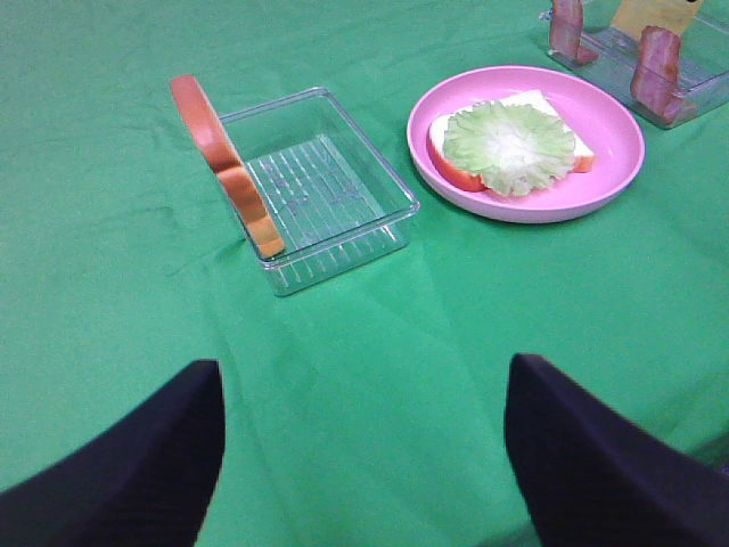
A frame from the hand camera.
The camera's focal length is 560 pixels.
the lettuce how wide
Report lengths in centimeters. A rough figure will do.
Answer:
11 cm.
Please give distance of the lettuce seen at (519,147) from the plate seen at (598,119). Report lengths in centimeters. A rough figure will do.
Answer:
10 cm.
